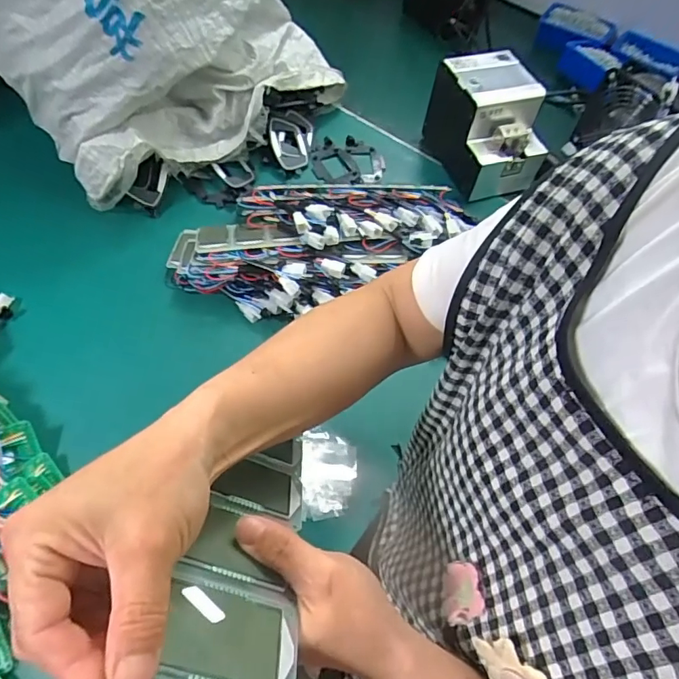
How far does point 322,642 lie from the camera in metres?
0.235

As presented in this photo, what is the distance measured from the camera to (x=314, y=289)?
0.648 meters

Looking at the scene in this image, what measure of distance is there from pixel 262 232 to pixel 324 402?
42.8 centimetres

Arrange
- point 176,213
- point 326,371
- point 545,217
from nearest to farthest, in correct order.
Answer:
point 545,217
point 326,371
point 176,213

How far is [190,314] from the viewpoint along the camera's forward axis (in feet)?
2.223

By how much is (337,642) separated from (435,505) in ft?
0.488

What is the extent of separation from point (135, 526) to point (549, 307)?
0.749 feet

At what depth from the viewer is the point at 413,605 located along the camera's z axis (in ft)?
1.160

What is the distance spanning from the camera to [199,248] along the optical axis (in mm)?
654

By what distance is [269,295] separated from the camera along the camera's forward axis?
0.659 metres

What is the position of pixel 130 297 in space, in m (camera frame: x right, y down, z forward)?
(-0.294, -0.060, 0.688)

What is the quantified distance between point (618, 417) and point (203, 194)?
0.717 metres

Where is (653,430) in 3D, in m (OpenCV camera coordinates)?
(0.135, 0.039, 0.210)

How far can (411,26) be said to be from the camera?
1074mm

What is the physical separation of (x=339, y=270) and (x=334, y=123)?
38.8 cm

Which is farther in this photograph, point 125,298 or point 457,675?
point 125,298

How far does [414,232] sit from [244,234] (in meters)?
0.236

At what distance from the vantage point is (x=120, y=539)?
0.192 meters

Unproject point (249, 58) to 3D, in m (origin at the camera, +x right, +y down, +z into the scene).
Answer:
(-0.139, -0.432, 0.751)

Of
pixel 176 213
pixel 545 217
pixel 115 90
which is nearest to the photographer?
pixel 545 217

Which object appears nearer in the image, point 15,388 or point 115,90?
point 15,388

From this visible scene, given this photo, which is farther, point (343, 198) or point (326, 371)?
point (343, 198)

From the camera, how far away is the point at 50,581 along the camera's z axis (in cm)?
18.4
